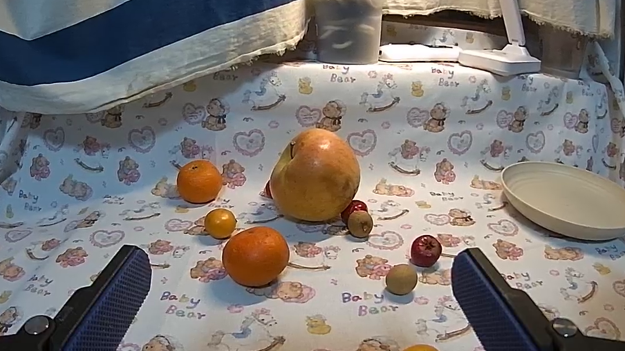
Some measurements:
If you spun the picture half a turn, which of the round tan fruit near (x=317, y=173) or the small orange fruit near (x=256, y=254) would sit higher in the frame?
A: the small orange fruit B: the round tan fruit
A: the small orange fruit
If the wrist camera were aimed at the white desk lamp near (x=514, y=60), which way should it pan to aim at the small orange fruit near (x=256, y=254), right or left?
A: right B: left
B: left
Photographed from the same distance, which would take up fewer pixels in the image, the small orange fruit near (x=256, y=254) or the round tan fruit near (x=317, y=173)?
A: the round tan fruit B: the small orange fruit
B: the small orange fruit
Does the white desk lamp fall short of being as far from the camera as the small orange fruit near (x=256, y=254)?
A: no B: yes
A: no
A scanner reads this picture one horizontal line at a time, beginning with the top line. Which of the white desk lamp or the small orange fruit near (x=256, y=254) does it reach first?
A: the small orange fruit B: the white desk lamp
B: the white desk lamp
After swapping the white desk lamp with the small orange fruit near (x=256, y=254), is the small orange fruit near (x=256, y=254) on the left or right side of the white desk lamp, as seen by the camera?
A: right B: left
A: right
